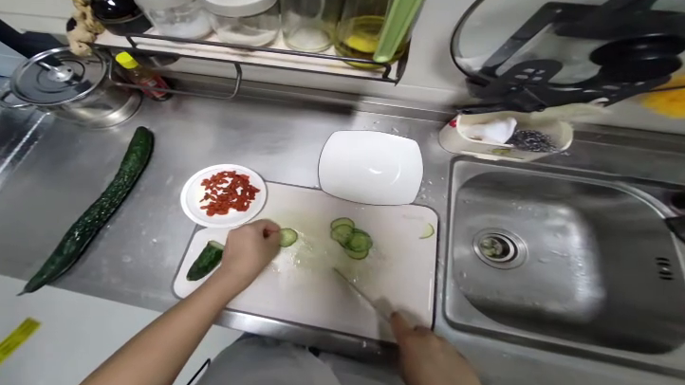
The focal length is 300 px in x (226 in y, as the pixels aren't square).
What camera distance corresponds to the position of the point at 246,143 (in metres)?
0.563

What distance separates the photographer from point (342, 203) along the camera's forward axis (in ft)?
1.793

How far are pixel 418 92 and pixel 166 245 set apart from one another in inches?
22.53

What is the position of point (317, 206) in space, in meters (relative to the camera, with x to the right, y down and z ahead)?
(-0.045, 0.031, 0.541)

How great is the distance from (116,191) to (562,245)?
3.102 ft

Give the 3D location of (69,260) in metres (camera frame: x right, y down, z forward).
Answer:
(-0.449, 0.152, 0.467)

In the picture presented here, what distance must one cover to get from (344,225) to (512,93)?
0.351 meters

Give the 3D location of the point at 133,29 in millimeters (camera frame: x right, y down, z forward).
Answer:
(-246, -254, 282)

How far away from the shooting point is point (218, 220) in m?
0.504

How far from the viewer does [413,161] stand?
56.7cm

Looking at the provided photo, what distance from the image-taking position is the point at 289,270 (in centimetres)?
51.3

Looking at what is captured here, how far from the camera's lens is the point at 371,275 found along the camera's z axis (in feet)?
1.736

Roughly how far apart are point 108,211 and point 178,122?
0.266 metres

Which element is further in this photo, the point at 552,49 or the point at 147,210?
the point at 147,210

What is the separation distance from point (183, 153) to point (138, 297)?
33.1 cm

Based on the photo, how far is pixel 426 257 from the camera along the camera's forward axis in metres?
0.545

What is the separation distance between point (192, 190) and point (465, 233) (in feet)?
2.030

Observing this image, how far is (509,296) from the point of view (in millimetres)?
766

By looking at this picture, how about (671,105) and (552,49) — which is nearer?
(552,49)

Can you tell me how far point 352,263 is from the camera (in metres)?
0.528
